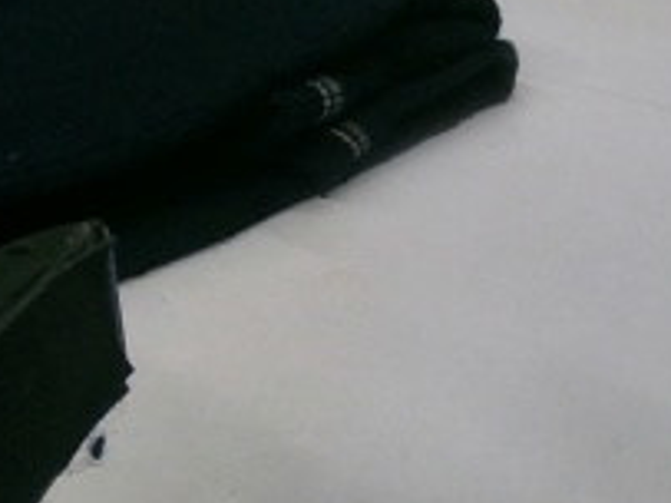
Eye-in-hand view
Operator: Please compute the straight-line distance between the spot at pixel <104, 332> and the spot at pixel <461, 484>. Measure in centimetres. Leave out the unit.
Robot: 8.7
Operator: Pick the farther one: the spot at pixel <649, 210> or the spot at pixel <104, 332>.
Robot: spot at pixel <649, 210>
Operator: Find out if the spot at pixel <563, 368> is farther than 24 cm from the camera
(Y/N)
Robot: N.
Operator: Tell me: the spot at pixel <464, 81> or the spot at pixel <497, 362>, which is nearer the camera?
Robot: spot at pixel <497, 362>
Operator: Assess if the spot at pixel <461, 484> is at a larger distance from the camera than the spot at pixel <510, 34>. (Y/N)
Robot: N.
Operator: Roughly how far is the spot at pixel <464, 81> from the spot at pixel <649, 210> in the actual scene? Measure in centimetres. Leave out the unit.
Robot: 7.8
